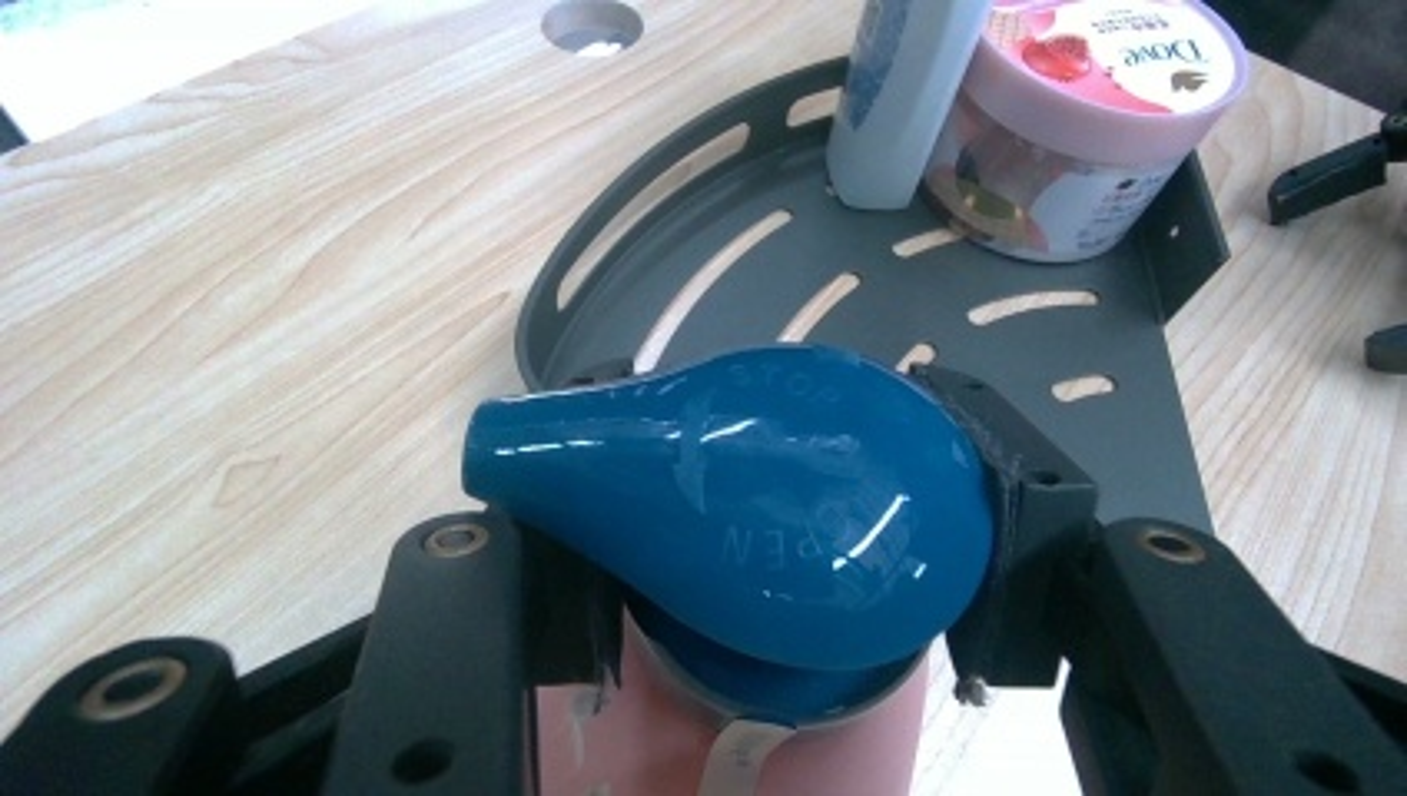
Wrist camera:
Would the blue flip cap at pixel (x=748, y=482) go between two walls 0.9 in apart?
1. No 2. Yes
1. No
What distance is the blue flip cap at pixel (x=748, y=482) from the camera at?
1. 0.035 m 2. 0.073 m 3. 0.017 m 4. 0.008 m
2. 0.073 m
